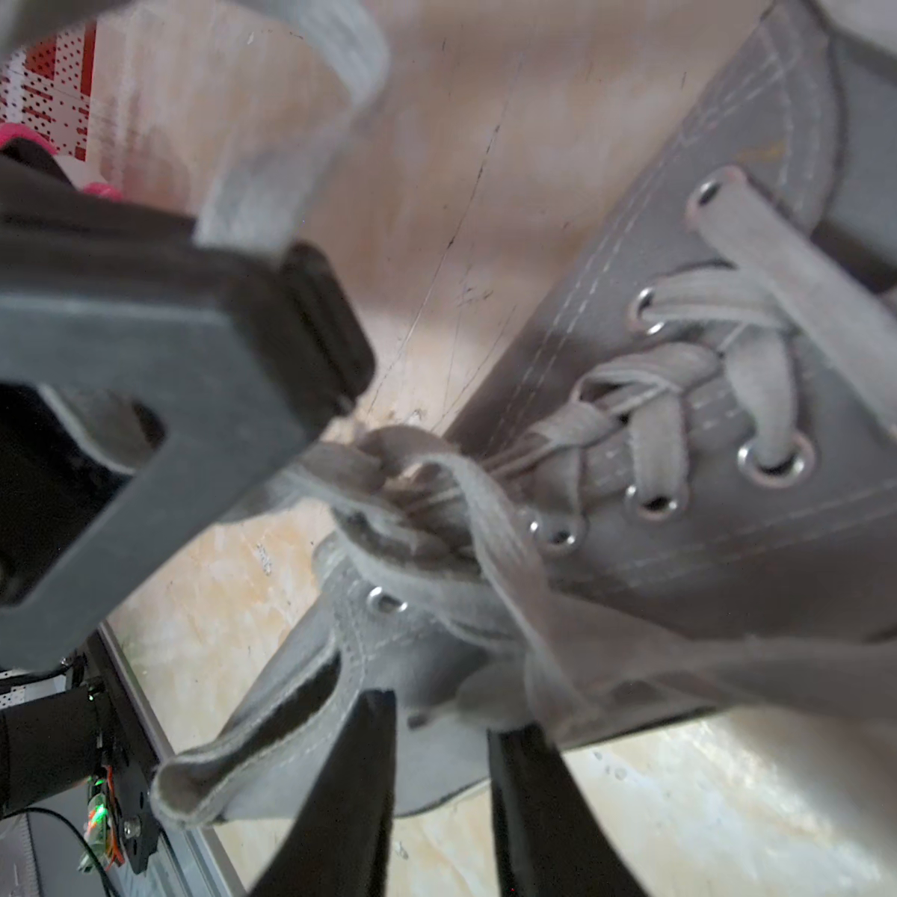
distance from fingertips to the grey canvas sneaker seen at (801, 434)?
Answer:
The gap is 7.7 cm.
